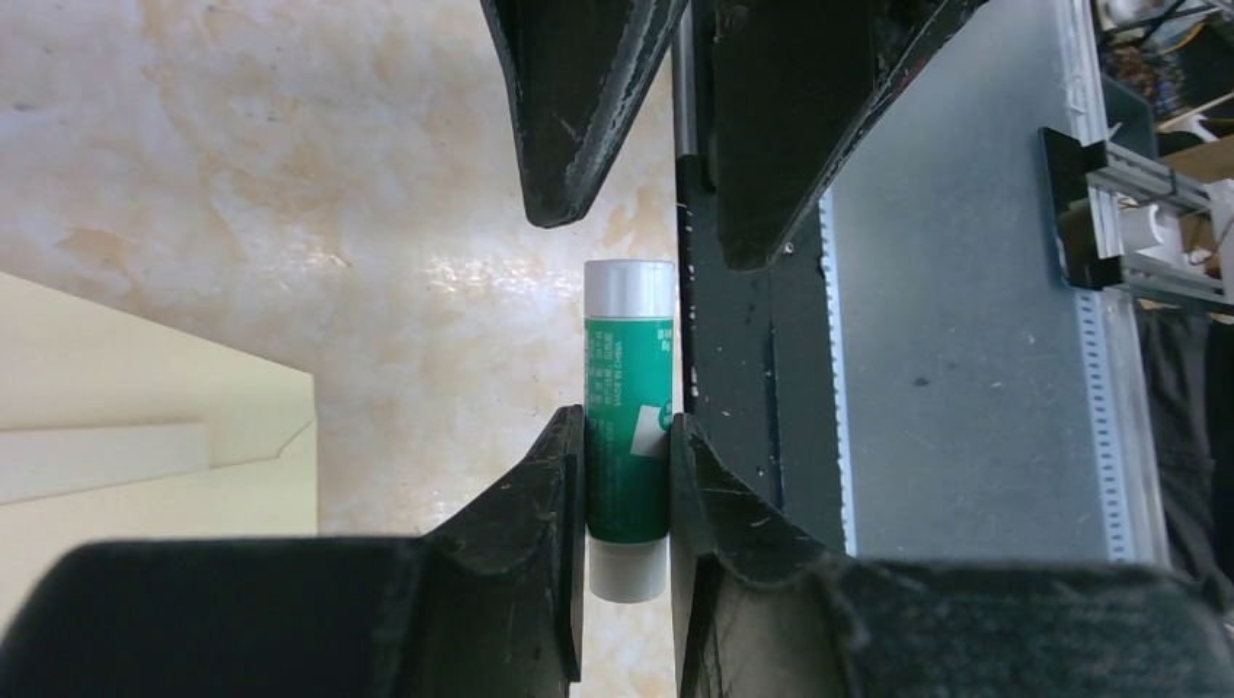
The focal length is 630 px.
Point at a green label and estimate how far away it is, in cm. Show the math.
Location: (627, 342)
Edges: (629, 320), (629, 543)
Span in pixels = 543 − 320 = 223 px
Real span ≈ 4.7 cm
Distance from the camera = focal length × real span ÷ span in pixels = 630 × 4.7 ÷ 223 = 13.3 cm
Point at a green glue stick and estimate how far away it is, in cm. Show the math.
Location: (627, 284)
Edges: (629, 261), (629, 602)
Span in pixels = 602 − 261 = 341 px
Real span ≈ 7.3 cm
Distance from the camera = focal length × real span ÷ span in pixels = 630 × 7.3 ÷ 341 = 13.5 cm
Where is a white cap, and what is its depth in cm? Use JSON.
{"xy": [627, 566], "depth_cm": 13.4}
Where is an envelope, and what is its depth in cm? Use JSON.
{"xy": [160, 425], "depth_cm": 24.3}
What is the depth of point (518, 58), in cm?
11.3
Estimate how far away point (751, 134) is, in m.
0.162
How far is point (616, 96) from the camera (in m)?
0.101
